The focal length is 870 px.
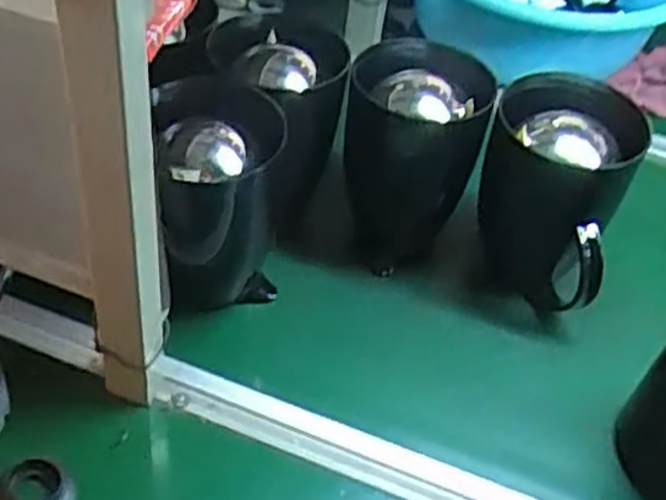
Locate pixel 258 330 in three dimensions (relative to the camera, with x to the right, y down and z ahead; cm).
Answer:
(-7.0, 7.6, 81.8)

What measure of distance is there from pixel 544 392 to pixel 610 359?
0.070 metres

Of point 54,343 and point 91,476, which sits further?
point 54,343

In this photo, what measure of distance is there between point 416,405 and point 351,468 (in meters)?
0.136

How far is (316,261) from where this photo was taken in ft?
2.838

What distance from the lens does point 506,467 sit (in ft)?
2.644

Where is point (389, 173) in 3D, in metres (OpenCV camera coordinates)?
(0.053, -0.071, 0.814)

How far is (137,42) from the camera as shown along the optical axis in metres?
0.531

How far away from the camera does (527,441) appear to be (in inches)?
31.97

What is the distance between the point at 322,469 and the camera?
0.714 meters

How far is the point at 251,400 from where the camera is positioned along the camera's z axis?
2.412ft

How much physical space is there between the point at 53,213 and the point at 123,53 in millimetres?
230

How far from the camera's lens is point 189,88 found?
73.0 centimetres

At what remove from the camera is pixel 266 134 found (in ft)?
2.670

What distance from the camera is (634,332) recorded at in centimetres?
83.7

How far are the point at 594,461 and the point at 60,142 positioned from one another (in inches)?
20.96

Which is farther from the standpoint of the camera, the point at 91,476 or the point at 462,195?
the point at 462,195

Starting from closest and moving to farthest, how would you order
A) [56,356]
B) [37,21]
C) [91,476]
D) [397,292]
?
[37,21], [91,476], [56,356], [397,292]

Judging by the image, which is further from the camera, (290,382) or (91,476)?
(290,382)

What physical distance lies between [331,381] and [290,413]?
0.322ft

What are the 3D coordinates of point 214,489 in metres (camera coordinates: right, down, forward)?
(-0.093, 0.188, 0.680)

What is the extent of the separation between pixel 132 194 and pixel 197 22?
0.520 ft

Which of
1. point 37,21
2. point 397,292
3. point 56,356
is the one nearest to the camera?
point 37,21
